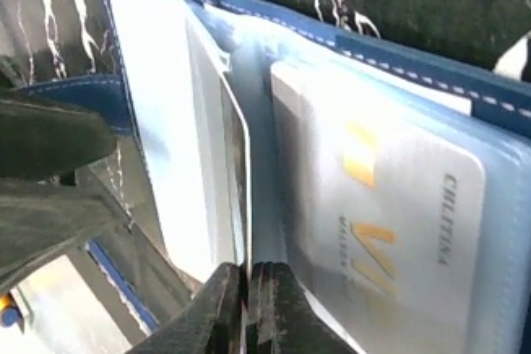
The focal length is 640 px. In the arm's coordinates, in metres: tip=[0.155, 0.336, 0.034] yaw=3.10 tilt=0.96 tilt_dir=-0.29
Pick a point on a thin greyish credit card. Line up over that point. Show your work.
Thin greyish credit card: at (226, 155)
Going straight down, the gripper lands at: (259, 267)
Gap right in the picture ≈ -0.024 m
Gap up in the picture ≈ 0.016 m
Picture right, in the arm's axes = (cos(yaw), sin(yaw)) = (cos(3.10), sin(3.10)) = (-0.999, 0.042)
Picture up, in the arm's axes = (-sin(yaw), cos(yaw)) = (-0.042, -0.999)
Move = gap right × picture right + gap up × picture up = -0.024 × (-0.999, 0.042) + 0.016 × (-0.042, -0.999) = (0.023, -0.017) m
Target = tip + move = (0.155, 0.336) + (0.023, -0.017) = (0.178, 0.319) m
Length of the move = √(0.023² + (-0.017)²) = 0.029 m
Lined up before the move (within 0.02 m)? 0.029 ≥ 0.02, so no
